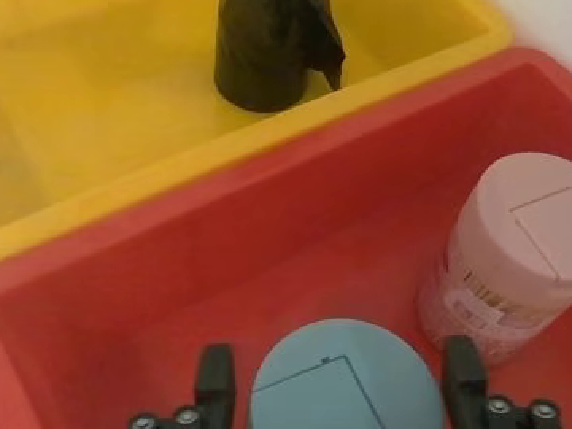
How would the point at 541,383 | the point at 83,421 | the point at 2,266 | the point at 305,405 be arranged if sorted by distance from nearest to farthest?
the point at 305,405 < the point at 2,266 < the point at 83,421 < the point at 541,383

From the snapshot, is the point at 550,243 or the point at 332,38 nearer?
the point at 550,243

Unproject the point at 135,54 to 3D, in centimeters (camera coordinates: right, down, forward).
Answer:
(-7.6, -8.1, 32.2)

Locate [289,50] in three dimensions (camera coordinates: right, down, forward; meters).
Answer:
(0.002, -0.071, 0.270)

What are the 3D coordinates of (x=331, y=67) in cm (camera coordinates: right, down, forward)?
(2.1, -6.8, 28.9)

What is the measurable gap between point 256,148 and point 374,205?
76 mm

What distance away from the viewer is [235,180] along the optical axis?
0.668 ft

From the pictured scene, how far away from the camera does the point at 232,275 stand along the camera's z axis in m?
0.243

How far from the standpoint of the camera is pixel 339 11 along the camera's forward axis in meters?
0.334

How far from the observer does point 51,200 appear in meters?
0.272

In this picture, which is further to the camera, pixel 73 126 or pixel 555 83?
pixel 73 126

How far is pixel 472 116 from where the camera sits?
0.255m

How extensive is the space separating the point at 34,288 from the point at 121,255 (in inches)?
1.04

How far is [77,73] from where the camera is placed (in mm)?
313

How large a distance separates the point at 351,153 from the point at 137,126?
0.119 metres

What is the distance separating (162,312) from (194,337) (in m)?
0.016

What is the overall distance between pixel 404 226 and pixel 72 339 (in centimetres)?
14.2

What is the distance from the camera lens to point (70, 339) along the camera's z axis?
0.212 m

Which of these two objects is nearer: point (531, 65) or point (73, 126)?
point (531, 65)

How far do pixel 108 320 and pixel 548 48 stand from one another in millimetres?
209

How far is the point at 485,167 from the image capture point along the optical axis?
0.942 ft

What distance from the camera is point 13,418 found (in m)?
0.157

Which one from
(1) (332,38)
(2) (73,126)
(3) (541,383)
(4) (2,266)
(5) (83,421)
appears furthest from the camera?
(2) (73,126)
